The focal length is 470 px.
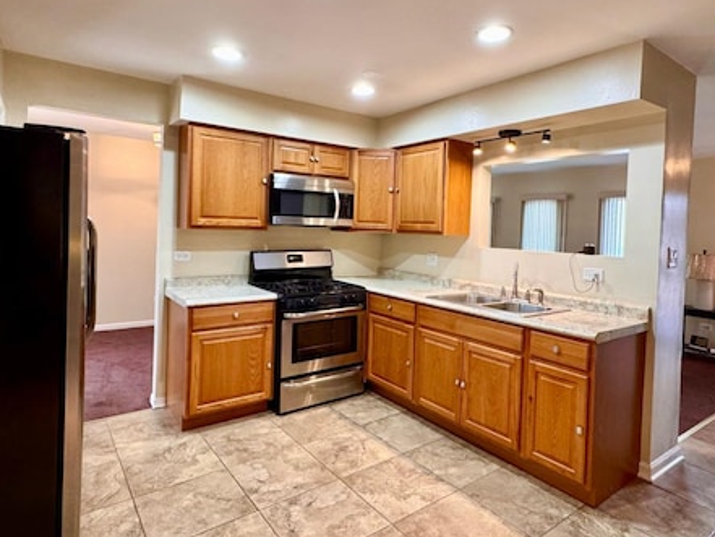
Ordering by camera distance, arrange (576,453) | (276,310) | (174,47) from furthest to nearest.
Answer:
(276,310)
(174,47)
(576,453)

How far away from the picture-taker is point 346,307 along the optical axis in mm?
3911

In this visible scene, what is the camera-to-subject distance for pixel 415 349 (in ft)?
11.6

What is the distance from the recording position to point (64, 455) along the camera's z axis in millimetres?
2035

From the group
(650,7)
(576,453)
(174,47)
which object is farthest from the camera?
(174,47)

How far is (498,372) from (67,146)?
2.52 m

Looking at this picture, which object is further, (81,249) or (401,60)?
(401,60)

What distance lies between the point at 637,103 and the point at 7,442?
10.9ft

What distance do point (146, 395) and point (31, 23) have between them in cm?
280

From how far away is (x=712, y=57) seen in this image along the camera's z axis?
254cm

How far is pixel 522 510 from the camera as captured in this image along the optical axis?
2422 millimetres

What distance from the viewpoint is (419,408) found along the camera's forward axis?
11.7 ft

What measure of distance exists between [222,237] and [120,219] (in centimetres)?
330

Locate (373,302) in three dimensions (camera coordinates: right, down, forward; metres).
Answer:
(0.15, 0.29, 3.97)

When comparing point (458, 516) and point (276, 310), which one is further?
point (276, 310)

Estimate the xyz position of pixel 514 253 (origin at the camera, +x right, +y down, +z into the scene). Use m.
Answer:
(1.26, -0.12, 3.66)

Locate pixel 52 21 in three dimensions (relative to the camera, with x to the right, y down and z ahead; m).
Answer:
(-1.63, -1.33, 2.65)

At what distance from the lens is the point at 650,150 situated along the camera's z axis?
8.87 feet

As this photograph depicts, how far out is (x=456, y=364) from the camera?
3187 mm

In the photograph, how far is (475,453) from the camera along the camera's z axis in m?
3.04

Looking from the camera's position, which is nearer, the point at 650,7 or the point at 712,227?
the point at 650,7

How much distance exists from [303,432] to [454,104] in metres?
2.68

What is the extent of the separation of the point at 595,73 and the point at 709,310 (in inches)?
164
